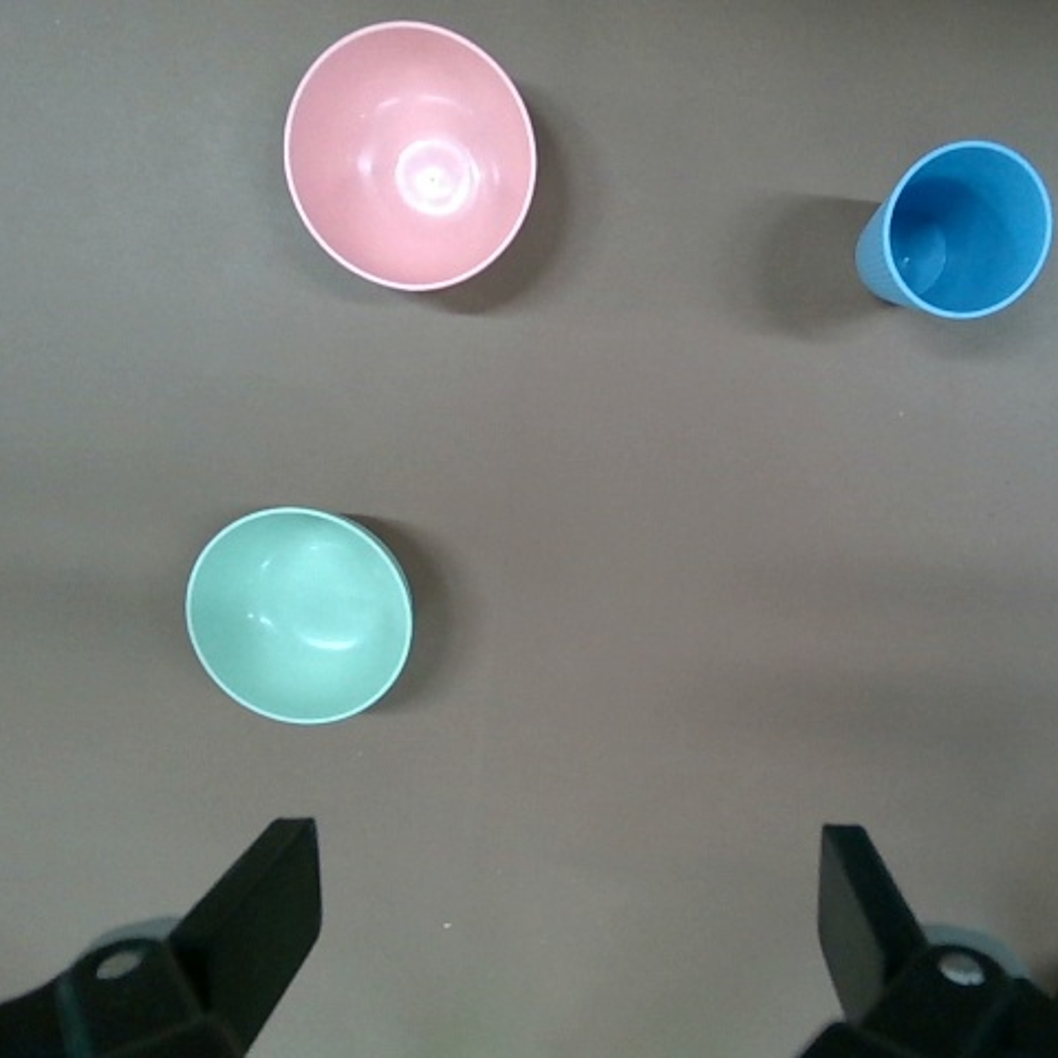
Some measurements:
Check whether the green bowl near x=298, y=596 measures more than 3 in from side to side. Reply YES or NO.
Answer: YES.
